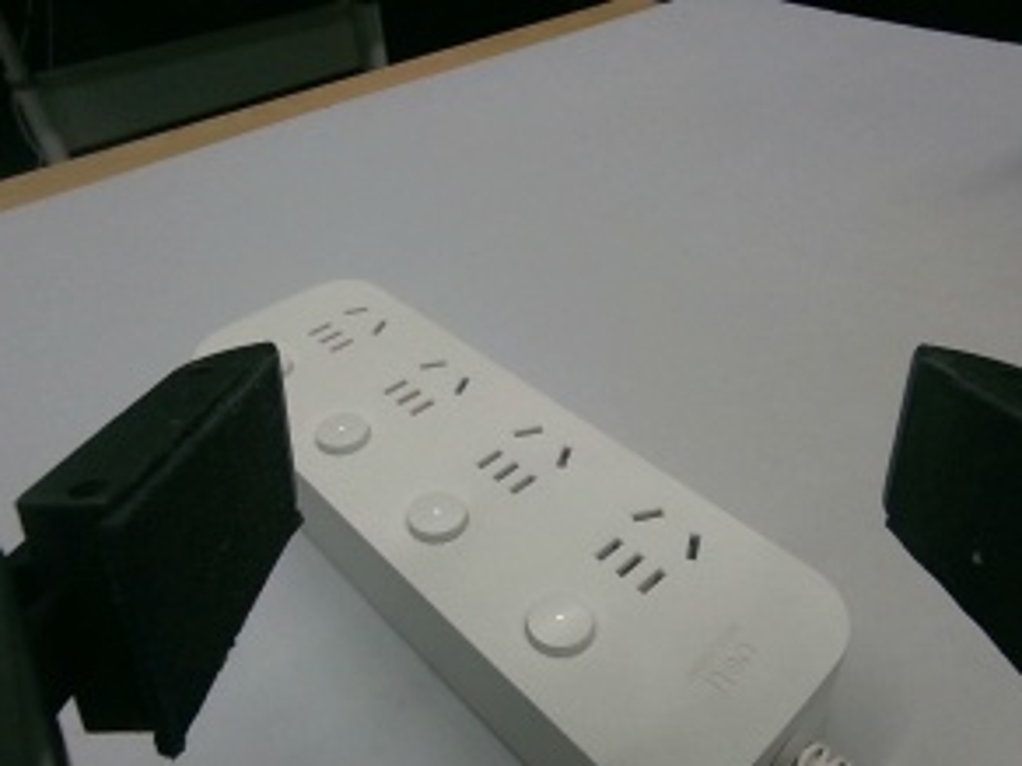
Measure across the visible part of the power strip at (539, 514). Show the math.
Physical span ≈ 7.1 cm
Endpoints: (411, 643), (612, 442)
Apparent span = √((612 − 411)² + (643 − 442)²) = 284 px
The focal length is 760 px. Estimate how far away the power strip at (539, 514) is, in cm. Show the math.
Depth = focal length × physical span / apparent span = 760 × 7.1 / 284 = 19.0 cm
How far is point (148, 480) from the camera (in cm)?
7.2
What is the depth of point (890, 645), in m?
0.187
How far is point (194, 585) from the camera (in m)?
0.078
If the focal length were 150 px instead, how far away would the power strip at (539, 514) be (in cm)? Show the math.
Depth = focal length × physical span / apparent span = 150 × 7.1 / 284 = 3.8 cm
